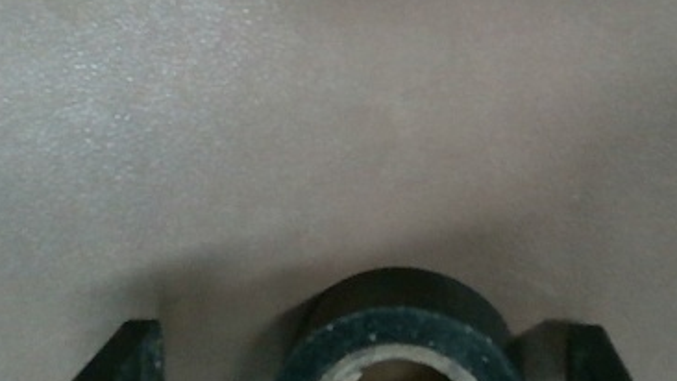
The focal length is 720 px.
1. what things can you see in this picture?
a roll of dark tape, two gripper fingertips, a plain surface
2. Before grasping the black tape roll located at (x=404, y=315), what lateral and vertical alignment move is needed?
right 10 millimeters / up 27 millimeters
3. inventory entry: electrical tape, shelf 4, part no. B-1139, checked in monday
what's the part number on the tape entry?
the part number is B-1139.
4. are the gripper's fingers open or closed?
they're open, with a gap between them.
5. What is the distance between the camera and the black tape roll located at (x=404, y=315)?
130 millimeters
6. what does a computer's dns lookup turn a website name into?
an ip address
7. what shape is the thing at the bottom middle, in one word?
round
